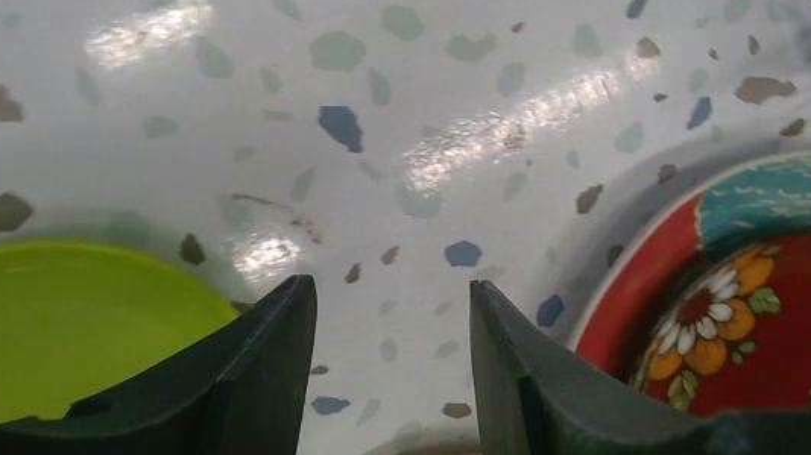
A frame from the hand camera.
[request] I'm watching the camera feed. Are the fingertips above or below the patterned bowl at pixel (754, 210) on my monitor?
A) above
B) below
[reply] B)
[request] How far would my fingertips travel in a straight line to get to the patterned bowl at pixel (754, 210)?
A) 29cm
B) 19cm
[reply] B)
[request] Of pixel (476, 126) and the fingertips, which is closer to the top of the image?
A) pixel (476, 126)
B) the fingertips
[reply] A)
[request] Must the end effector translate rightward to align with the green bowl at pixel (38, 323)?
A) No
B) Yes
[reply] A)
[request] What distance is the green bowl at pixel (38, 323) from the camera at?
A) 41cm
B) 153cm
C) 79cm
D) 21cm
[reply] D)
